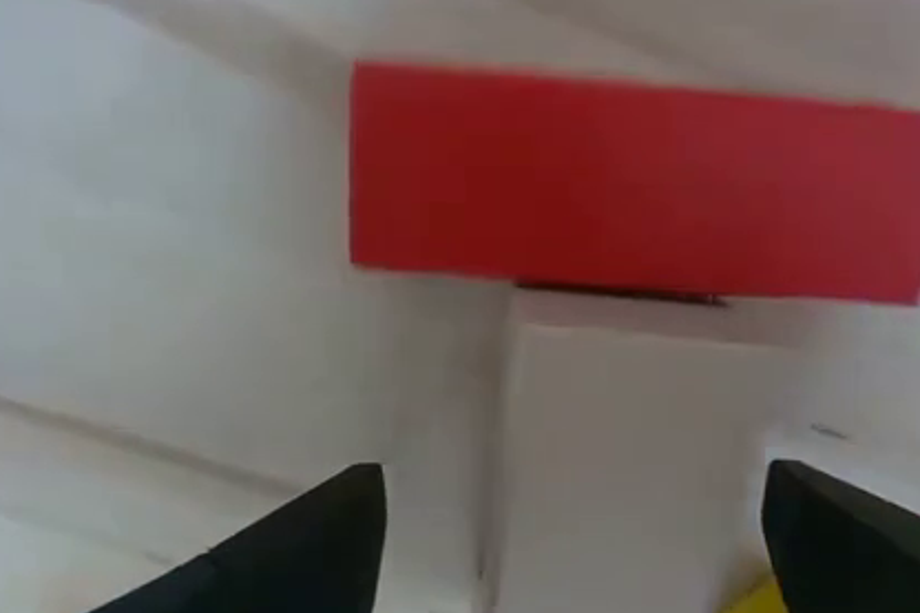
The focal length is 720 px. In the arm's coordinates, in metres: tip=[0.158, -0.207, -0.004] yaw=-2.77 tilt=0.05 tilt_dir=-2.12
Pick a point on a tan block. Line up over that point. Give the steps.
Tan block: pixel (615, 501)
Where the gripper would land: (575, 493)
Error right in the image ≈ 0.004 m
Error up in the image ≈ 0.005 m
Image right, in the arm's axes = (cos(yaw), sin(yaw)) = (cos(-2.77), sin(-2.77)) = (-0.932, -0.363)
Image up, in the arm's axes = (-sin(yaw), cos(yaw)) = (0.363, -0.932)
Move = error right × image right + error up × image up = 0.004 × (-0.932, -0.363) + 0.005 × (0.363, -0.932) = (-0.002, -0.006) m
Goal = tip + move = (0.158, -0.207) + (-0.002, -0.006) = (0.156, -0.213) m
Distance to move = √((-0.002)² + (-0.006)²) = 0.006 m
Lined up before moving (within 0.02 m)? 0.006 < 0.02, so yes
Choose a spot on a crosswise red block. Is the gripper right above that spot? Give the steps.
Crosswise red block: pixel (655, 182)
Where the gripper would land: (575, 493)
Error right in the image ≈ 0.007 m
Error up in the image ≈ 0.046 m
Image right, in the arm's axes = (cos(yaw), sin(yaw)) = (cos(-2.77), sin(-2.77)) = (-0.932, -0.363)
Image up, in the arm's axes = (-sin(yaw), cos(yaw)) = (0.363, -0.932)
Move = error right × image right + error up × image up = 0.007 × (-0.932, -0.363) + 0.046 × (0.363, -0.932) = (0.010, -0.045) m
Goal = tip + move = (0.158, -0.207) + (0.010, -0.045) = (0.168, -0.252) m
Distance to move = √(0.010² + (-0.045)²) = 0.046 m
Lined up (within 0.02 m)? 0.046 ≥ 0.02, so no
